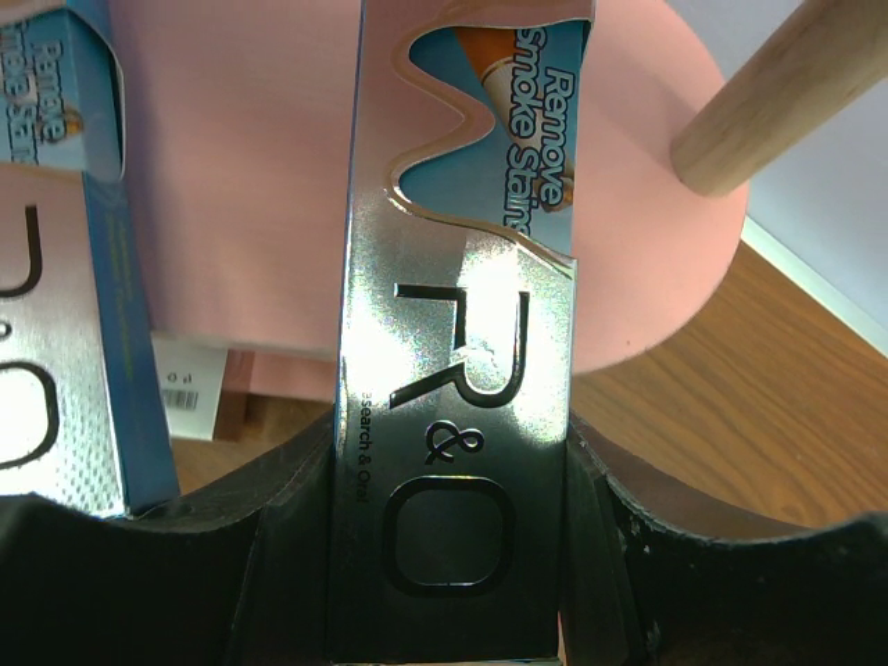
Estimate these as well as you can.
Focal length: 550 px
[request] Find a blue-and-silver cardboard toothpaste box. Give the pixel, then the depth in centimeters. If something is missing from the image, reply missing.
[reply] column 458, row 347, 10.6 cm
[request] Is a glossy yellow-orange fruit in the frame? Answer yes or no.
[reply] no
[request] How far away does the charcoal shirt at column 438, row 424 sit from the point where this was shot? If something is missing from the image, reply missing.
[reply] missing
